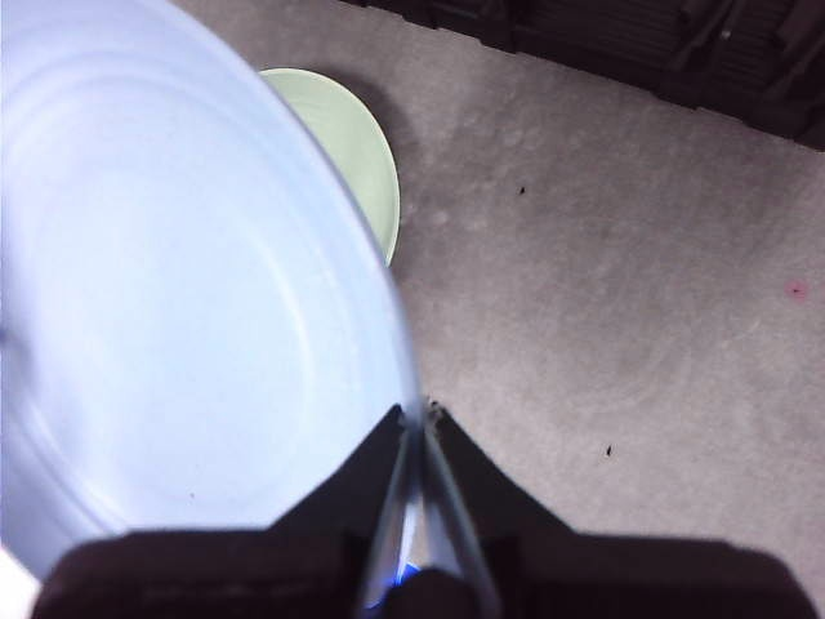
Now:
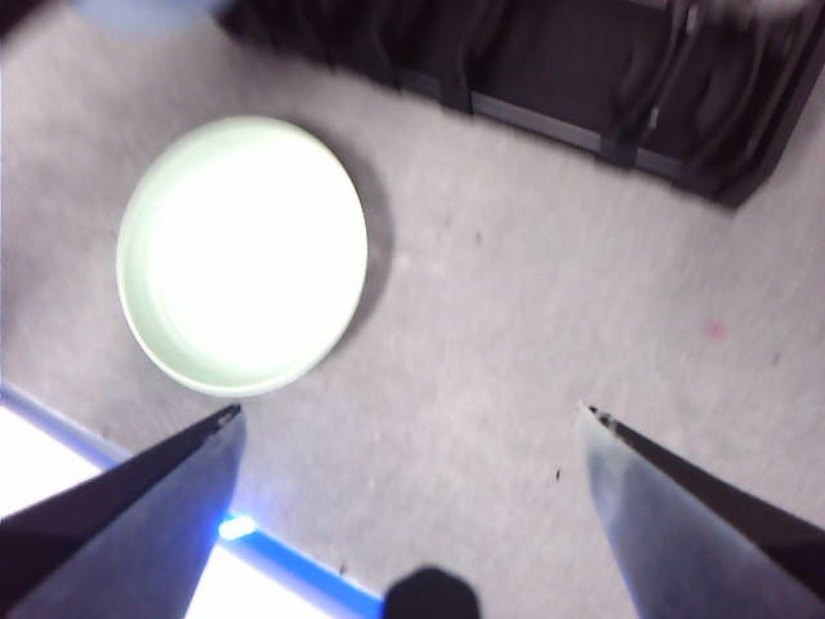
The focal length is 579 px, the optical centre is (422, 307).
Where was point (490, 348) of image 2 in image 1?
[534, 313]
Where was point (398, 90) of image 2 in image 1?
[435, 29]
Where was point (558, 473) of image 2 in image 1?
[609, 450]
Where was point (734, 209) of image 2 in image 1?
[820, 149]
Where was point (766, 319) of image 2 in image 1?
out of view
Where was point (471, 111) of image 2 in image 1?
[513, 48]
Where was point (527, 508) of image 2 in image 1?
[575, 485]
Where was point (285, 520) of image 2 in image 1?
hidden
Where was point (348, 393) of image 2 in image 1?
hidden
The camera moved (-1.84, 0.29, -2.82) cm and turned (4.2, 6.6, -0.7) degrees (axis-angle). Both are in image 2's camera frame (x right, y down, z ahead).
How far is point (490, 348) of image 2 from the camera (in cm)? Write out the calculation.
In image 1: (534, 313)
Lens distortion: small
With the camera's turn undone = (534, 313) rotated by (-4.2, -6.6, 0.7) degrees = (466, 356)
Shift in x = 466 - 490 = -24 px
Pixels from centre = 466 - 422 = 44 px
Depth = (focal length * move right - pixels from centre * move ahead) / shift = (579 * (-1.84) - 44 * (-2.82)) / (-24) = (-1065.36 - (-124.08)) / (-24) = -941.28 / (-24) = 39.2 cm
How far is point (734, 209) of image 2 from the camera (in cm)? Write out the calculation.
In image 1: (820, 149)
Lens distortion: small
With the camera's turn undone = (820, 149) rotated by (-4.2, -6.6, 0.7) degrees = (725, 207)
Shift in x = 725 - 734 = -9 px, too small to triangulate
Estimated depth ~ 36.1 cm
